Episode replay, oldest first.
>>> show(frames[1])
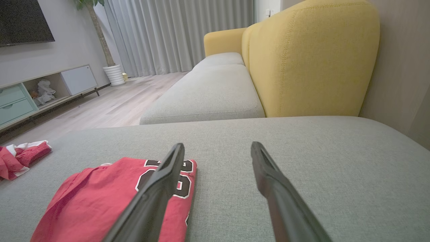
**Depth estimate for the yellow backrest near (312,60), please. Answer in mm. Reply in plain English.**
Roughly 499 mm.

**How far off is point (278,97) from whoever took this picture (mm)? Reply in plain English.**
Roughly 601 mm.

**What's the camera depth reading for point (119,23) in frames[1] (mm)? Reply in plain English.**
That's 3478 mm.

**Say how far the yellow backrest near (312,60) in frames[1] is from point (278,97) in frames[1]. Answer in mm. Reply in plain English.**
~152 mm

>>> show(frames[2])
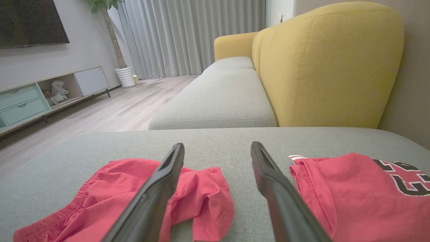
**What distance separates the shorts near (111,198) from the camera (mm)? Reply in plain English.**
240 mm, roughly.

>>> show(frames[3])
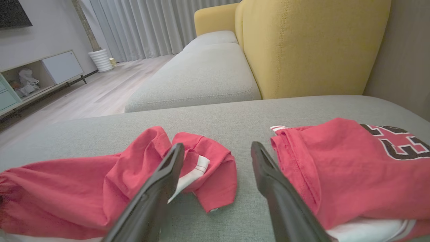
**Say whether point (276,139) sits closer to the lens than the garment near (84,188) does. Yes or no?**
No

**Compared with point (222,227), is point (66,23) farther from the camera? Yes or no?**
Yes

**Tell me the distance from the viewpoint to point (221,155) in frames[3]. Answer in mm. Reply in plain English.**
That's 216 mm.

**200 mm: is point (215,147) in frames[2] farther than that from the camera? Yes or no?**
Yes

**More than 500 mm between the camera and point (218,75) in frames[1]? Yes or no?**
Yes

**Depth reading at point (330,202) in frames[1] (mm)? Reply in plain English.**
Somewhere near 236 mm.

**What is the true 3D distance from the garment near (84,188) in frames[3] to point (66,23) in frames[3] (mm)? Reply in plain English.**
Straight line: 3907 mm.

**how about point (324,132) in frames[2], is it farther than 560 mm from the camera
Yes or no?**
No

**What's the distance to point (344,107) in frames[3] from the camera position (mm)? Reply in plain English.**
Around 363 mm.

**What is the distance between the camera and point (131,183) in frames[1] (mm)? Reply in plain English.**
248 mm, roughly.

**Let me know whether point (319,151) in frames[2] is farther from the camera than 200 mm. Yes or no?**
Yes

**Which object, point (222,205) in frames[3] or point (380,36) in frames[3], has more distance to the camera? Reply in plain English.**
Point (380,36) in frames[3], by depth.

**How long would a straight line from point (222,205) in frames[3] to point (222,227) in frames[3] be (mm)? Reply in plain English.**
It's about 23 mm.

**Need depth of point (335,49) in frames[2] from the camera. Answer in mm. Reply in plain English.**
447 mm.

